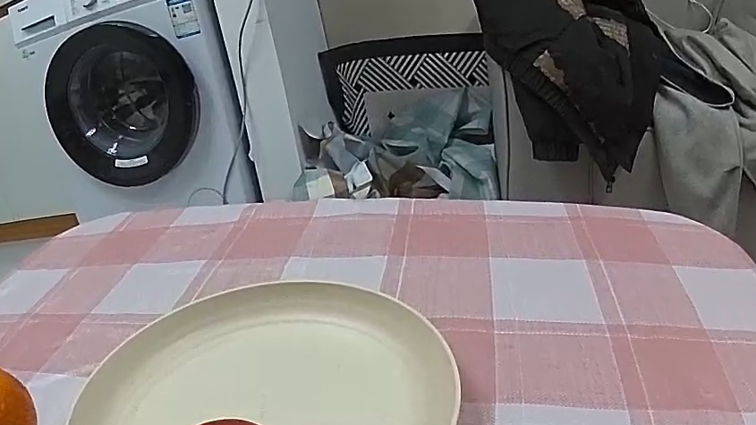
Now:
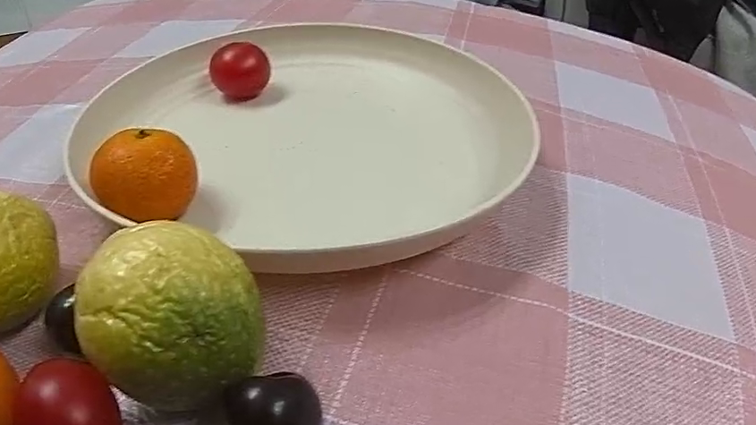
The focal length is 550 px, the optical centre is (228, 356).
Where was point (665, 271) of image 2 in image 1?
out of view
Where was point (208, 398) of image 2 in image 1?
out of view
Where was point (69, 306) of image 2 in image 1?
out of view
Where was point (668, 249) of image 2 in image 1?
out of view
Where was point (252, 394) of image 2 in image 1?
out of view
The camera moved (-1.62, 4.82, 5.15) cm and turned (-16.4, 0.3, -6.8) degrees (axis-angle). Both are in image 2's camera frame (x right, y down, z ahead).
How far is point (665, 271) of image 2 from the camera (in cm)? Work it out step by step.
In image 1: out of view, so can't triangulate
Depth by eye ≈ 15.9 cm
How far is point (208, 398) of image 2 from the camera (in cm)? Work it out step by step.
In image 1: out of view, so can't triangulate
Depth by eye ≈ 13.7 cm
